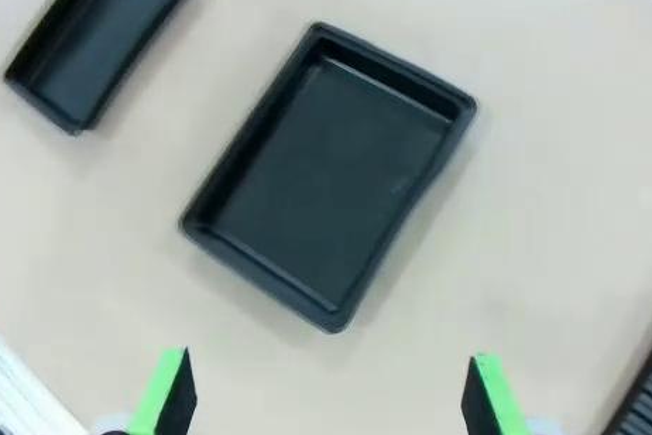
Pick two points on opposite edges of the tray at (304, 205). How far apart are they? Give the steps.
Physical size ≈ 18.8 cm
Edges: (256, 283), (394, 58)
Size in pixels = √((394 − 256)² + (283 − 58)²) = 264 px
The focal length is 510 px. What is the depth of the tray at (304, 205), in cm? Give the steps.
Distance from the camera = focal length × physical size ÷ size in pixels = 510 × 18.8 ÷ 264 = 36.3 cm
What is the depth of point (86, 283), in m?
0.390
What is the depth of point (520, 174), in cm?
35.1
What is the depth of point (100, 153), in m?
0.408
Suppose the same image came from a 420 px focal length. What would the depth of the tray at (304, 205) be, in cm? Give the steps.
Distance from the camera = focal length × physical size ÷ size in pixels = 420 × 18.8 ÷ 264 = 29.9 cm
